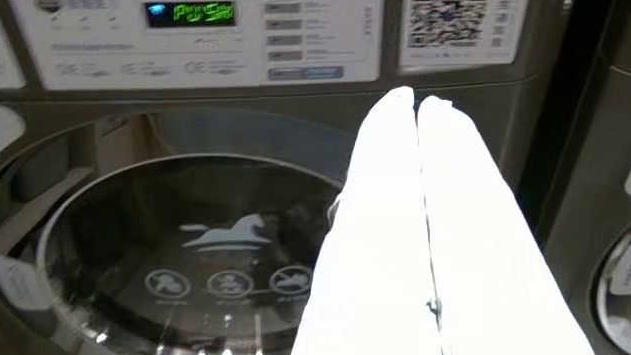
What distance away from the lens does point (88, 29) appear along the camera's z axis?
518 millimetres

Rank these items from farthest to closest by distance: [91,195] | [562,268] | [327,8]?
[562,268] → [91,195] → [327,8]

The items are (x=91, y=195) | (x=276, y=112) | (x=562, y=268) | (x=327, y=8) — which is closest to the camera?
(x=327, y=8)

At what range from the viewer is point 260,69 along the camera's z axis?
1.801 feet

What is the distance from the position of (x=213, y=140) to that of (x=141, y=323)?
356mm

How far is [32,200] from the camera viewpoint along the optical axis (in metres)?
0.692

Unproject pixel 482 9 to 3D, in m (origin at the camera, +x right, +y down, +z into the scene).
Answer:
(0.136, -0.137, 0.522)

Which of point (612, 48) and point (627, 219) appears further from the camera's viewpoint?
point (627, 219)

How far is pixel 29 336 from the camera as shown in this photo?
0.873 metres

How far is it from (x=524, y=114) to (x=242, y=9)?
0.950 feet

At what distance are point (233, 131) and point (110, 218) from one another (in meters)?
0.213

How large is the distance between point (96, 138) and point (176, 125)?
0.078m

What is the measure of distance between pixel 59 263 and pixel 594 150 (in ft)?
2.000

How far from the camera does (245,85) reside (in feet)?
1.841

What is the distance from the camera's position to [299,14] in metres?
0.511

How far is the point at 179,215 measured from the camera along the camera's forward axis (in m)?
0.723

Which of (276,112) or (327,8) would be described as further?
(276,112)

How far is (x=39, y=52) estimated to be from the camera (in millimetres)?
535

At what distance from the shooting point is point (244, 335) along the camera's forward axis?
2.877 feet

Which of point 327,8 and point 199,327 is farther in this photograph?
point 199,327

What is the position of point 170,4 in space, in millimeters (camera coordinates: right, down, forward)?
(-109, -132, 502)

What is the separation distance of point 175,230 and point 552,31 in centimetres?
44.5

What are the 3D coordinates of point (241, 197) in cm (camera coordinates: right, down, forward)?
(-7.7, 2.0, 70.0)
